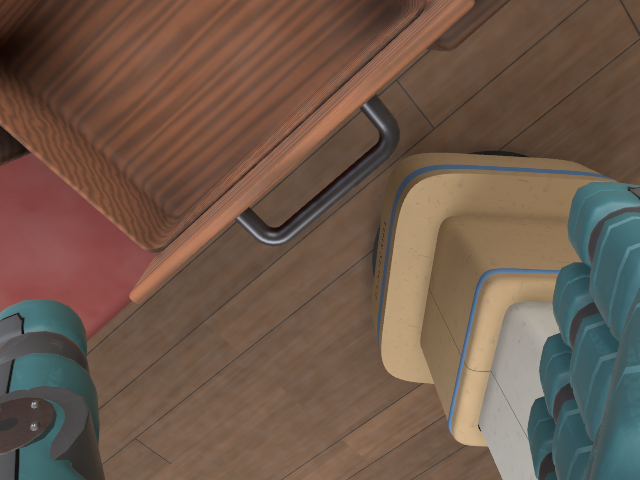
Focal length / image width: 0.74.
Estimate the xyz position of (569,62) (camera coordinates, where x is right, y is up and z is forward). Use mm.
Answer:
(539, 384, 1037)

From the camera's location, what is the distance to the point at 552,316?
68.5 centimetres

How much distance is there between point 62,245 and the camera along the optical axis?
1.228ft

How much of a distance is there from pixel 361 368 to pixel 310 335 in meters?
0.181

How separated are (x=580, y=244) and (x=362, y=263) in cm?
107.1

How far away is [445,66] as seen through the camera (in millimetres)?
1033

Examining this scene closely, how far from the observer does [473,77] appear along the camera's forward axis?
104.3 cm

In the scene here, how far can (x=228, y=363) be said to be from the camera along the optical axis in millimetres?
1320

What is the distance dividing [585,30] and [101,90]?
1.054 metres

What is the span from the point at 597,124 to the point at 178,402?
1294 mm

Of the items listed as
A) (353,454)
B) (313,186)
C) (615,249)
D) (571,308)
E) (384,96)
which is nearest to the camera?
(615,249)

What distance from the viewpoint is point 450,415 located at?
835 millimetres

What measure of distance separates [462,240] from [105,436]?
119.2 cm

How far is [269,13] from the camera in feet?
0.949

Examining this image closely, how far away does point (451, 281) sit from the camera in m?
0.870

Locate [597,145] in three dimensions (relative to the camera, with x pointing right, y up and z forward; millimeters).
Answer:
(642, 219, 1110)

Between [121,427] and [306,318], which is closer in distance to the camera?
[306,318]

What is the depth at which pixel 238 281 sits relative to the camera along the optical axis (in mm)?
1222

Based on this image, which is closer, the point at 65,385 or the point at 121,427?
the point at 65,385

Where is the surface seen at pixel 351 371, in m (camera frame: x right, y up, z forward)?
(0.088, -0.368, 1.342)

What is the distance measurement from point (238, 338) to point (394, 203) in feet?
1.906

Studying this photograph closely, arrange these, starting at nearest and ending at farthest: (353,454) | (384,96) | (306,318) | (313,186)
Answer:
(384,96) → (313,186) → (306,318) → (353,454)

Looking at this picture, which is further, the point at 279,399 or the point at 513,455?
the point at 279,399
